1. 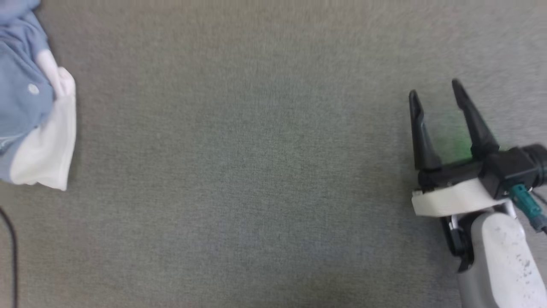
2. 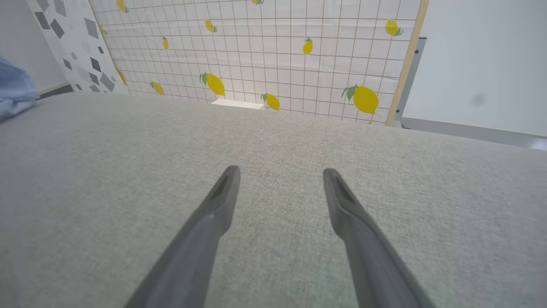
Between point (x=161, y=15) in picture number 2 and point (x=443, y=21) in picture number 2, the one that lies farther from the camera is point (x=161, y=15) in picture number 2.
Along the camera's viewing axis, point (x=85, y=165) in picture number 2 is nineteen centimetres out.
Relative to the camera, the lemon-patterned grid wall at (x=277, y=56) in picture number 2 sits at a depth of seventy-two centimetres.
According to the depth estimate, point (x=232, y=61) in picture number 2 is seventy-nine centimetres from the camera.
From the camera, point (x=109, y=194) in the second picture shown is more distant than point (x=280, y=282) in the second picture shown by five centimetres.
